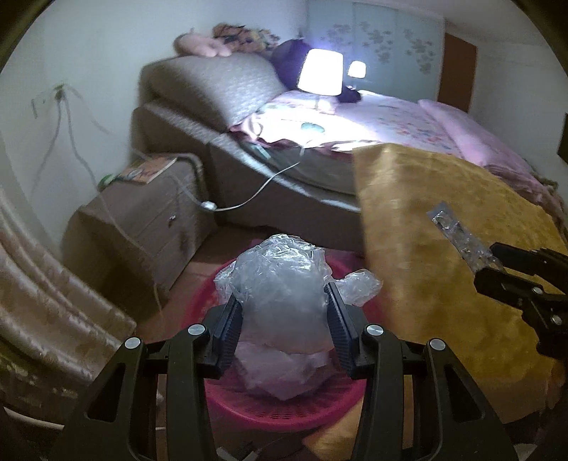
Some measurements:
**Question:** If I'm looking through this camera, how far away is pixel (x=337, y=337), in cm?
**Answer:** Maybe 8.7cm.

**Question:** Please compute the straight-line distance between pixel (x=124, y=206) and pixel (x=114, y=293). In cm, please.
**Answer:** Straight line: 50.7cm.

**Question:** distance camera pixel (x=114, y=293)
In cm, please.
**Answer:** Pixel (x=114, y=293) sits about 78.2cm away.

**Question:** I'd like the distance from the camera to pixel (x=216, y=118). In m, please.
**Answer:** Approximately 0.794m.

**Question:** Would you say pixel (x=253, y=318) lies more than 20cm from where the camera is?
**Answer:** No.

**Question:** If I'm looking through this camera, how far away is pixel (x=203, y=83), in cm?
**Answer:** It's 72.2cm away.

